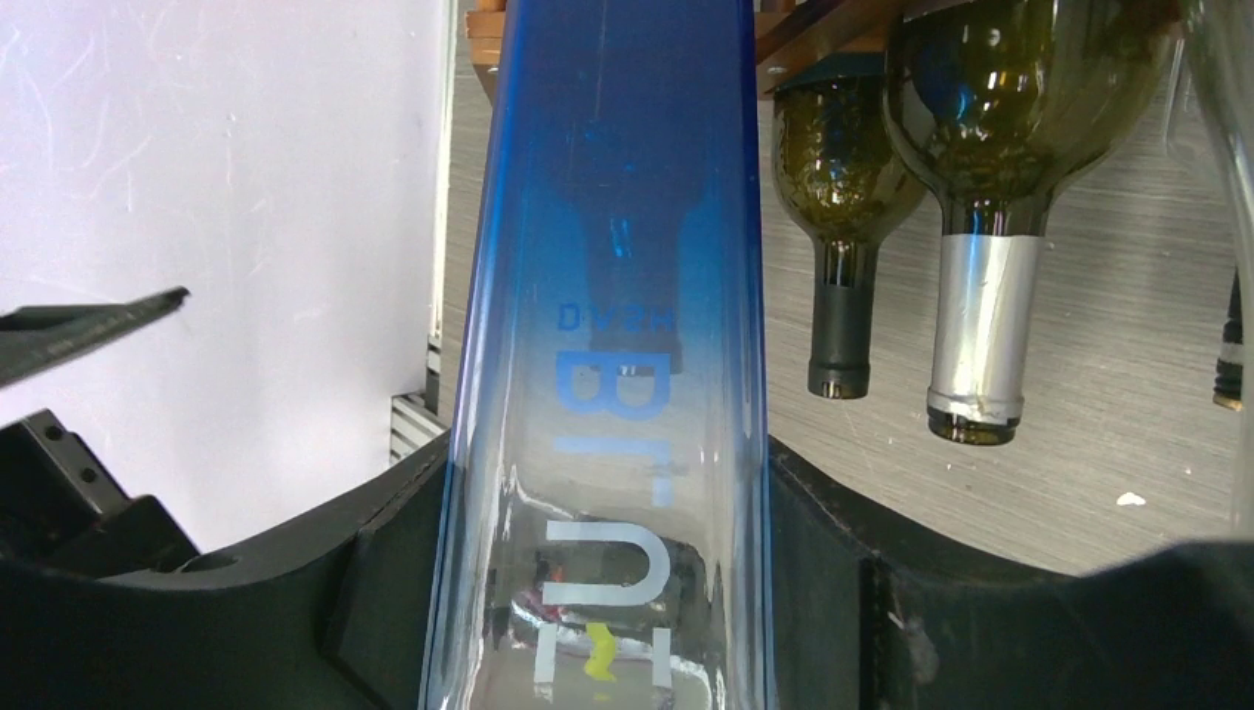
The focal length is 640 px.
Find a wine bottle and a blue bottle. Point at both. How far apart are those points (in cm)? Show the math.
Wine bottle: at (1021, 74), depth: about 17.4 cm
Blue bottle: at (602, 592), depth: about 10.5 cm
Offset across the image: about 16.3 cm
Depth offset = 17.4 - 10.5 = 6.9 cm
Straight-line distance = sqrt(offset across the image^2 + depth offset^2) = sqrt(16.3^2 + 6.9^2) = 17.7 cm
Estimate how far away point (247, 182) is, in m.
0.587
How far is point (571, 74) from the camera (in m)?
0.137
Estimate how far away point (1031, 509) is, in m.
0.343
